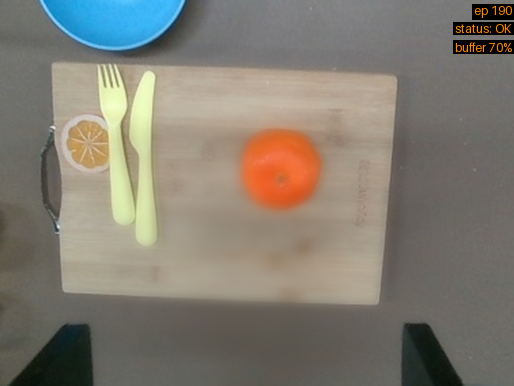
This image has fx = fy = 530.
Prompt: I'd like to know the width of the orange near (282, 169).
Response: 7.1 cm

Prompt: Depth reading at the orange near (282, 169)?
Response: 46.0 cm

